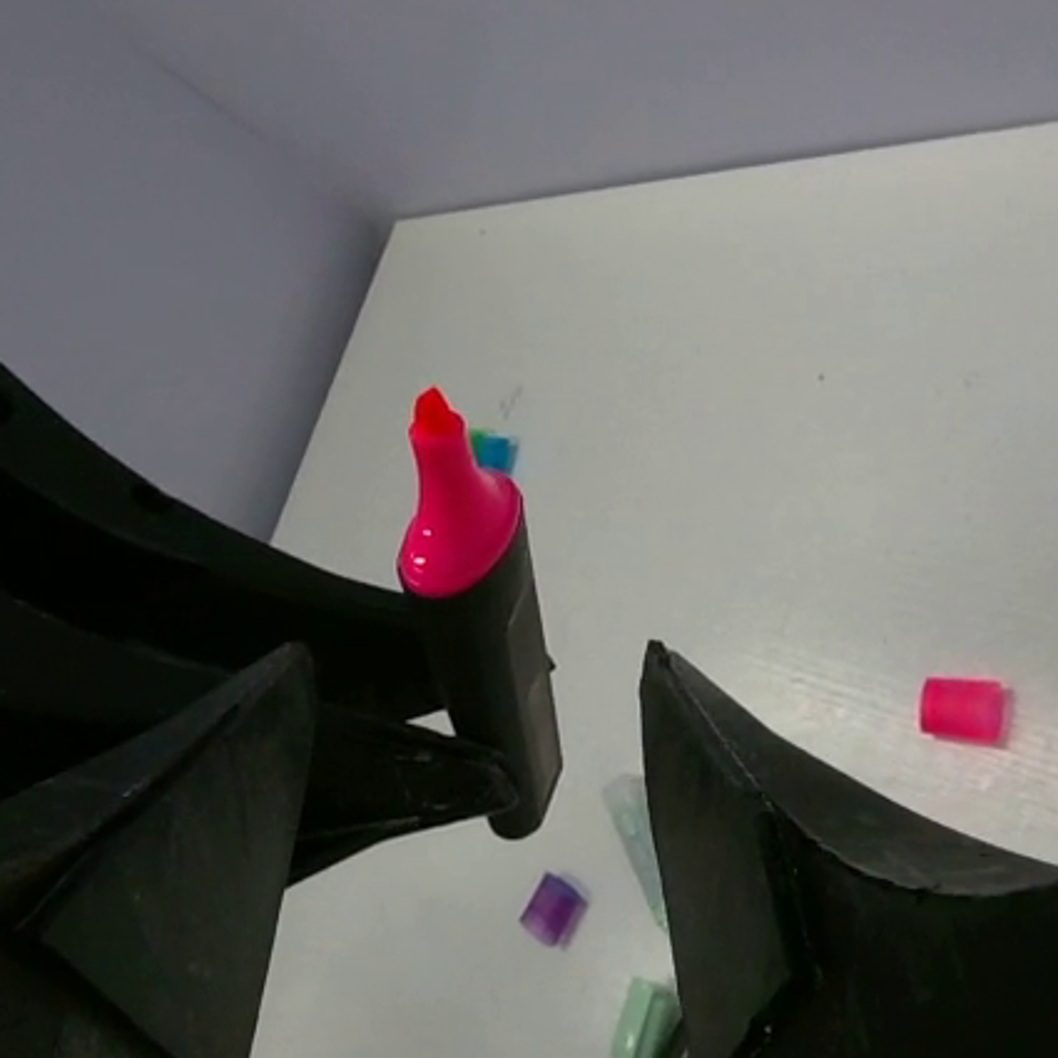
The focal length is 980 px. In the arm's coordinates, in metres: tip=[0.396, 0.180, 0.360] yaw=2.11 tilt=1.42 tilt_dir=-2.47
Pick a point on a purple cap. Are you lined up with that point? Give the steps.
Purple cap: pixel (551, 917)
Spot straight below the gripper: (472, 674)
Offset right in the image ~ -0.264 m, after correcting for the viewing angle (in raw pixels, the point is right of the landing spot)
Offset up in the image ~ 0.020 m, after correcting for the viewing angle (in raw pixels, the point is below the landing spot)
Image right, in the arm's axes = (cos(yaw), sin(yaw)) = (cos(2.11), sin(2.11)) = (-0.513, 0.858)
Image up, in the arm's axes = (-sin(yaw), cos(yaw)) = (-0.858, -0.513)
Move = offset right * image right + offset up * image up = -0.264 * (-0.513, 0.858) + 0.020 * (-0.858, -0.513) = (0.118, -0.237) m
New position = tip + move = (0.396, 0.180) + (0.118, -0.237) = (0.514, -0.057) m
Length of the move = sqrt(0.118**2 + (-0.237)**2) = 0.265 m
Lined up (within 0.02 m)? 0.265 >= 0.02, so no
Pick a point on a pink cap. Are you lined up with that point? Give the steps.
Pink cap: pixel (962, 708)
Spot straight below the gripper: (472, 674)
Offset right in the image ~ -0.029 m, after correcting for the viewing angle (in raw pixels, the point is right of the landing spot)
Offset up in the image ~ 0.086 m, after correcting for the viewing angle (in raw pixels, the point is below the landing spot)
Image right, in the arm's axes = (cos(yaw), sin(yaw)) = (cos(2.11), sin(2.11)) = (-0.513, 0.858)
Image up, in the arm's axes = (-sin(yaw), cos(yaw)) = (-0.858, -0.513)
Move = offset right * image right + offset up * image up = -0.029 * (-0.513, 0.858) + 0.086 * (-0.858, -0.513) = (-0.059, -0.069) m
New position = tip + move = (0.396, 0.180) + (-0.059, -0.069) = (0.337, 0.111) m
Length of the move = sqrt((-0.059)**2 + (-0.069)**2) = 0.091 m
Lined up (within 0.02 m)? 0.091 >= 0.02, so no
